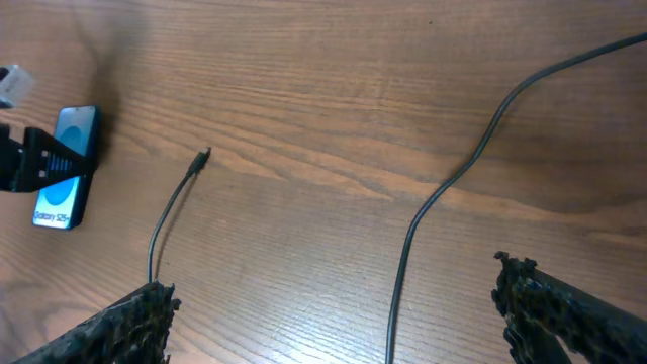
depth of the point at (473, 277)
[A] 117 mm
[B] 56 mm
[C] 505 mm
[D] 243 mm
[D]
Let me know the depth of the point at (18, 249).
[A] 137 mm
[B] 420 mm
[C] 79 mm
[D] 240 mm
[B]
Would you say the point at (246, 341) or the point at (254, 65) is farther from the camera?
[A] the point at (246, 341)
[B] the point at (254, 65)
[B]
